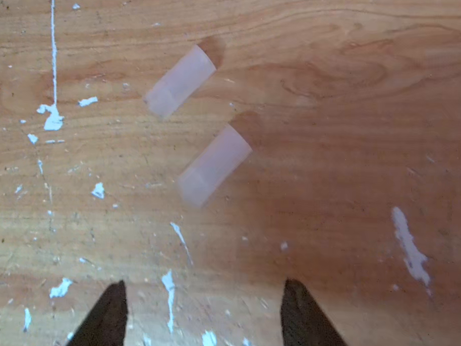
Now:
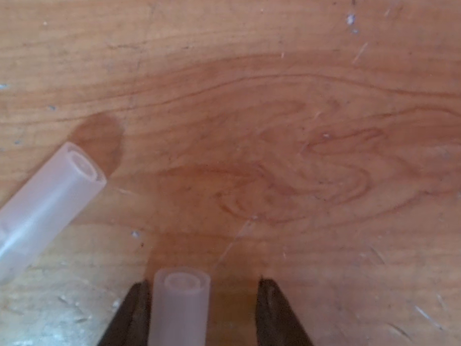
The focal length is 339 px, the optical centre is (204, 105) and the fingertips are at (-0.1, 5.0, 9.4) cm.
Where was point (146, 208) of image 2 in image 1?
[238, 88]
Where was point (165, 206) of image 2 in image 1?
[249, 87]
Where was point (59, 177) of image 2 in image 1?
[191, 60]
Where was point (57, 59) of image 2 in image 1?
[189, 8]
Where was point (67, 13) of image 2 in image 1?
out of view
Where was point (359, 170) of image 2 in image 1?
[378, 65]
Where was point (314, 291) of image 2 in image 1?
[349, 142]
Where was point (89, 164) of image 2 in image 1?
[207, 57]
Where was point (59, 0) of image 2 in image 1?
out of view
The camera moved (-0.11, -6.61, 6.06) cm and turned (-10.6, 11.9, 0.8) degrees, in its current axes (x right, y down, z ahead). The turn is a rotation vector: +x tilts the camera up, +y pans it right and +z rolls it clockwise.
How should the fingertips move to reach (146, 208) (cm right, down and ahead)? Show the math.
Same point in image 1: (238, 88)
Lens distortion: small
With the camera's turn undone = (238, 88) rotated by (10.6, -11.9, -0.8) degrees = (166, 24)
Parallax in y = 24 - 208 = -184 px
Pixels from centre = 24 - 105 = -81 px
Depth = (focal length * move down - pixels from centre * move ahead) / parallax = (339 * (-6.61) - (-81) * 6.06) / (-184) = (-2240.79 - (-490.86)) / (-184) = -1749.93 / (-184) = 9.5 cm
Right of the camera ≈ -1.6 cm
Down from the camera ≈ 2.7 cm
Offset = (right, down, depth) - fingertips = (-1.6, 2.7, 9.5) - (-0.1, 5.0, 9.4) = (-1.5, -2.3, 0.1) cm
Is that point where the fingertips would close? no
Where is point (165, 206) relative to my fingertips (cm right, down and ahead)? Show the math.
Same point in image 1: (249, 87)
Lens distortion: small
With the camera's turn undone = (249, 87) rotated by (10.6, -11.9, -0.8) degrees = (178, 23)
Parallax in y = 23 - 206 = -183 px
Pixels from centre = 23 - 105 = -82 px
Depth = (focal length * move down - pixels from centre * move ahead) / parallax = (339 * (-6.61) - (-82) * 6.06) / (-183) = (-2240.79 - (-496.92)) / (-183) = -1743.87 / (-183) = 9.5 cm
Right of the camera = (x - centre x) * depth / focal length = (165 - 204) * 9.5 / 339 = -1.1 cm
Down from the camera = (y - centre y) * depth / focal length = (206 - 105) * 9.5 / 339 = 2.8 cm
Offset = (right, down, depth) - fingertips = (-1.1, 2.8, 9.5) - (-0.1, 5.0, 9.4) = (-1.0, -2.2, 0.1) cm
Is that point where the fingertips would close? no
